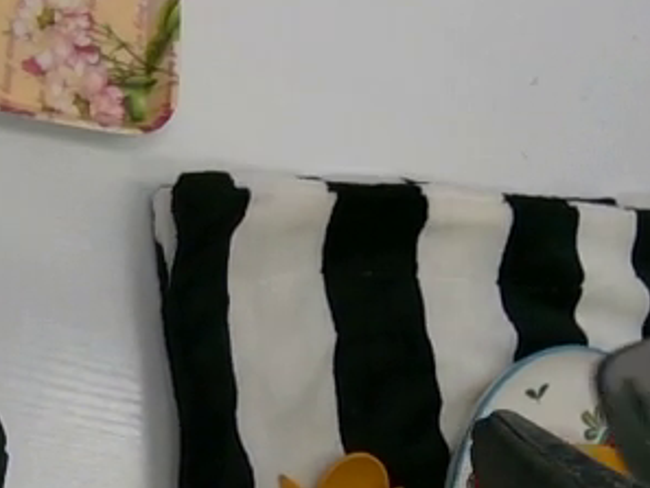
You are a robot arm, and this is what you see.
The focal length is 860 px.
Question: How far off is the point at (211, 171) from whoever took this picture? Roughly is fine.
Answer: 365 mm

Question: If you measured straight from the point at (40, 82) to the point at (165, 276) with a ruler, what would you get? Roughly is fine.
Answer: 96 mm

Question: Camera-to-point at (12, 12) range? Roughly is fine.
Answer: 356 mm

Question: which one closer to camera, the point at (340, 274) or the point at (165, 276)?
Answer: The point at (165, 276)

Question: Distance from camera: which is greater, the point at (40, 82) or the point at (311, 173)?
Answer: The point at (311, 173)

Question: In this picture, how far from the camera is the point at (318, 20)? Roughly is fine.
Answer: 453 mm

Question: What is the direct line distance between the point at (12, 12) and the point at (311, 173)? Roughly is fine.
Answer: 155 mm

